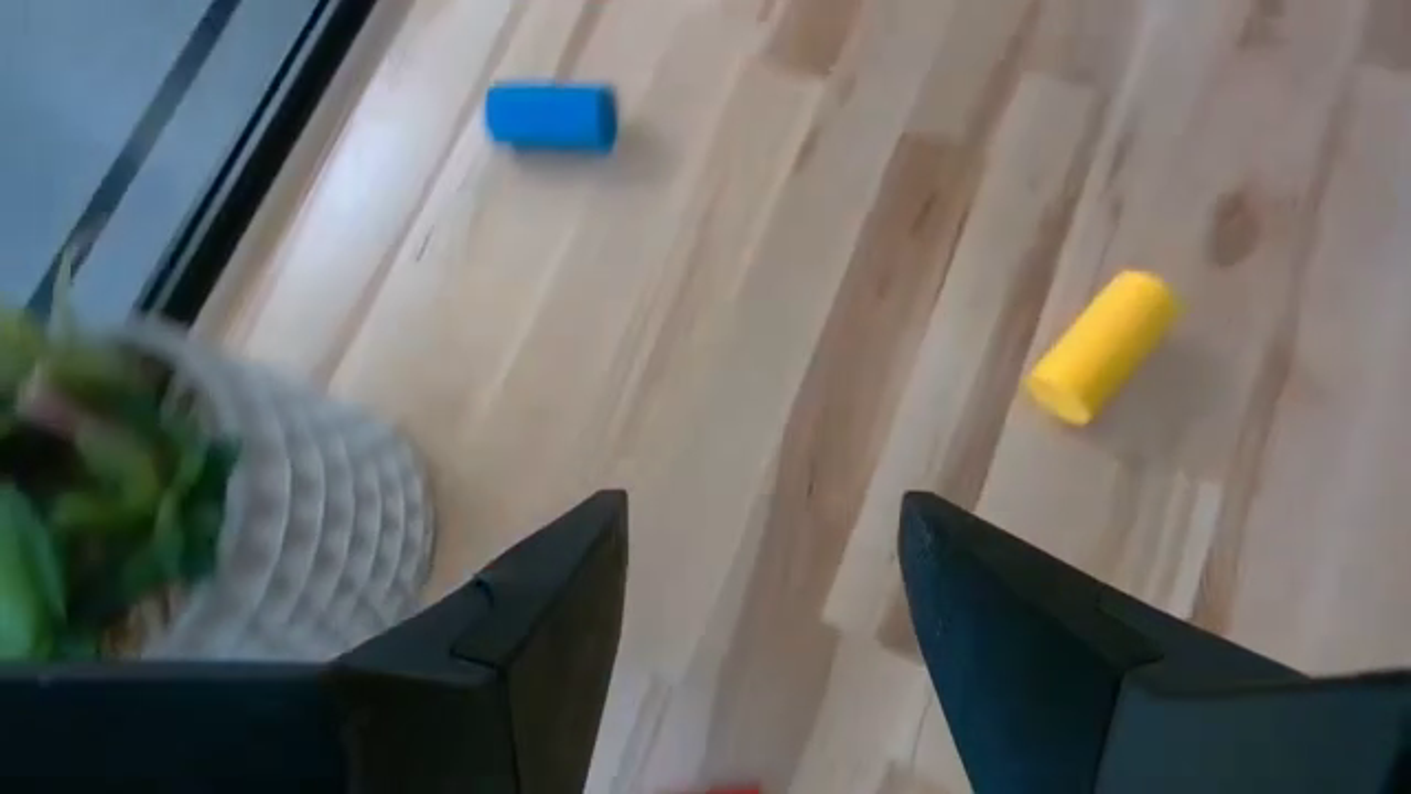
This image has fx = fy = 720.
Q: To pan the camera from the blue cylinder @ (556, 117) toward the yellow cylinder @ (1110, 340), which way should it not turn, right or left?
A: left
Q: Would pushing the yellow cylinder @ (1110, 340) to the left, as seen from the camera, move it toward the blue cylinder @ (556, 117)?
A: yes
